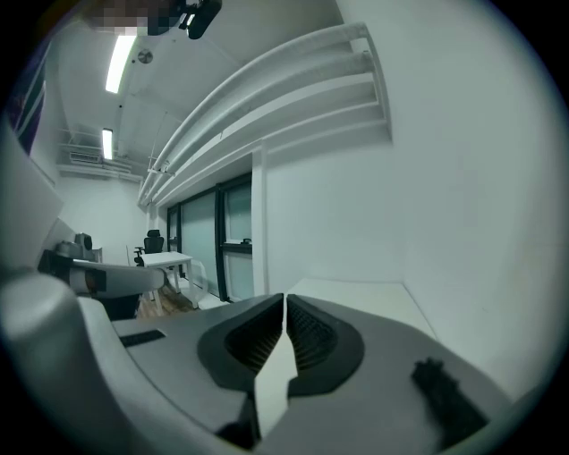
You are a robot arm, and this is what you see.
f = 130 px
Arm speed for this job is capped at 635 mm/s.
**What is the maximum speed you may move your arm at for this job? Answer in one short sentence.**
The arm speed is capped at 635 mm/s.

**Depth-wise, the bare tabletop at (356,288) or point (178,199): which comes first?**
That would be the bare tabletop at (356,288).

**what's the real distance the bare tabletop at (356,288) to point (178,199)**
It's about 3.44 meters.

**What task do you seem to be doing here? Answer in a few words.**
Unclear; no object being handled.

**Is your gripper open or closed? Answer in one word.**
Closed

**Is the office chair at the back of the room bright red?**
No, it's black.

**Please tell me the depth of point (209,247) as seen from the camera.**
2.01 meters from the camera.

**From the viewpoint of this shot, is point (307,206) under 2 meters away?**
Yes.

